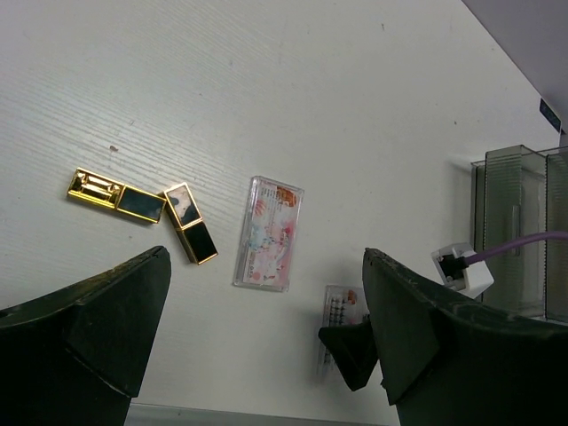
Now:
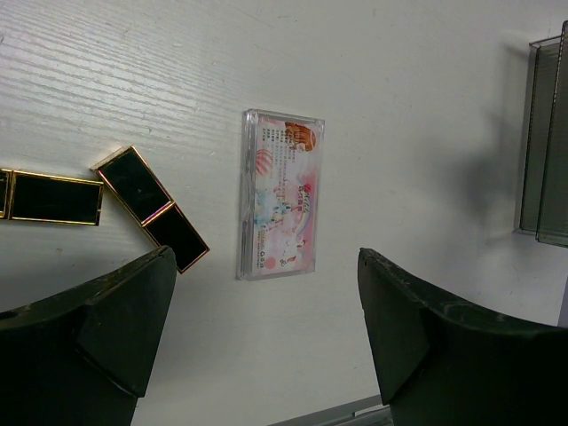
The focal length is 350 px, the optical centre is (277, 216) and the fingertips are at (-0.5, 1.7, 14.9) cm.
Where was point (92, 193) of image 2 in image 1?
[159, 204]
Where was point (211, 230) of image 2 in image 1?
[221, 247]
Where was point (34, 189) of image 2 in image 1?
[132, 196]
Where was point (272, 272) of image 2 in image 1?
[257, 282]
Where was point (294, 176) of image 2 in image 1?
[279, 221]
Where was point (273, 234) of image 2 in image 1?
[261, 256]
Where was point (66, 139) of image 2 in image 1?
[149, 176]
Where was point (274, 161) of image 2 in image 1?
[267, 209]
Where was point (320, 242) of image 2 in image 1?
[294, 272]
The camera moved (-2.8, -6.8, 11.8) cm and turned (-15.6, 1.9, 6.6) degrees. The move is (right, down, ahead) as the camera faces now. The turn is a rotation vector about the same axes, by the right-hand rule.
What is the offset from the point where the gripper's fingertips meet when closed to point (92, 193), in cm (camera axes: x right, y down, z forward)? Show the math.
Match in image 1: (159, 204)
Lens distortion: small
With the camera's turn undone = (159, 204) rotated by (15.6, -1.9, -6.6) degrees = (134, 120)
Disparity in y = 120 − 193 = -73 px
Pixels from centre = 120 − 216 = -96 px
Depth = (focal length × move down − pixels from centre × move ahead) / disparity = (350 × (-6.8) − (-96) × 11.8) / (-73) = (-2380 − (-1132.8)) / (-73) = -1247.2 / (-73) = 17.1 cm
Right of the camera = (x − centre x) × depth / focal length = (92 − 277) × 17.1 / 350 = -9.0 cm
Down from the camera = (y − centre y) × depth / focal length = (193 − 216) × 17.1 / 350 = -1.1 cm
Offset = (right, down, depth) − fingertips = (-9.0, -1.1, 17.1) − (-0.5, 1.7, 14.9) = (-8.5, -2.8, 2.2) cm
Would closing now pinch that exact spot? no
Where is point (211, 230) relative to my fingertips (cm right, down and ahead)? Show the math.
Match in image 1: (221, 247)
Lens distortion: small
With the camera's turn undone = (221, 247) rotated by (15.6, -1.9, -6.6) degrees = (207, 158)
Disparity in y = 158 − 230 = -72 px
Pixels from centre = 158 − 216 = -58 px
Depth = (focal length × move down − pixels from centre × move ahead) / disparity = (350 × (-6.8) − (-58) × 11.8) / (-72) = (-2380 − (-684.4)) / (-72) = -1695.6 / (-72) = 23.5 cm
Right of the camera = (x − centre x) × depth / focal length = (211 − 277) × 23.5 / 350 = -4.4 cm
Down from the camera = (y − centre y) × depth / focal length = (230 − 216) × 23.5 / 350 = 0.9 cm
Offset = (right, down, depth) − fingertips = (-4.4, 0.9, 23.5) − (-0.5, 1.7, 14.9) = (-3.9, -0.8, 8.6) cm
Would closing now pinch that exact spot? no
